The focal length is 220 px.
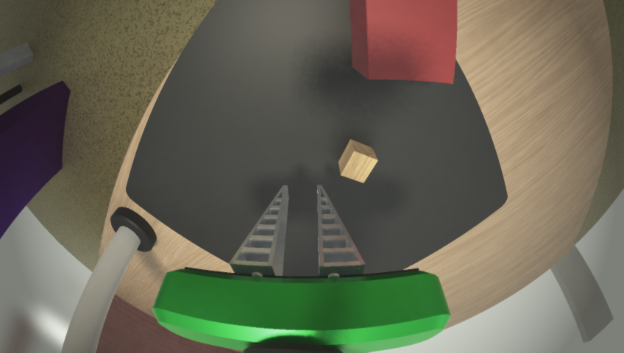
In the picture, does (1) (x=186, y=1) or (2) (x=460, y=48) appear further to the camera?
(1) (x=186, y=1)

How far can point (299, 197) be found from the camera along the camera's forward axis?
0.238 metres

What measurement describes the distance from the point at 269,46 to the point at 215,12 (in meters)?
0.056

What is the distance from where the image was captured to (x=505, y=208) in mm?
253

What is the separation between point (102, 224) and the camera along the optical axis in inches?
52.87

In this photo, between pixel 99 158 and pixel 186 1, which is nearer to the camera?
pixel 186 1

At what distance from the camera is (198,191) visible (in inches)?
9.32

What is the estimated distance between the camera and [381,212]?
9.88 inches

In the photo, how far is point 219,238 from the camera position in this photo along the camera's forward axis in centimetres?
28.5

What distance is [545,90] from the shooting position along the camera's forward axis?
146 millimetres

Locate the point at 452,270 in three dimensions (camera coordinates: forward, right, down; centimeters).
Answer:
(34.7, 27.1, 18.2)

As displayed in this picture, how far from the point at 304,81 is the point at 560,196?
52.3 cm

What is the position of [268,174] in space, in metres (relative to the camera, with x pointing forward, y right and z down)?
(0.222, -0.043, -0.002)

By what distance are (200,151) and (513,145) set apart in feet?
1.181

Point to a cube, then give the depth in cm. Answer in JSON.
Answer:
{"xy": [405, 39], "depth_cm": 9.9}

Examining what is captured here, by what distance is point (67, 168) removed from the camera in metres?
0.996

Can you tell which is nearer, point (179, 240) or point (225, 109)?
point (225, 109)

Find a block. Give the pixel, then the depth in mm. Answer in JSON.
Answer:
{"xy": [357, 161], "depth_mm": 185}

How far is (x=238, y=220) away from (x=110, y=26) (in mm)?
1140
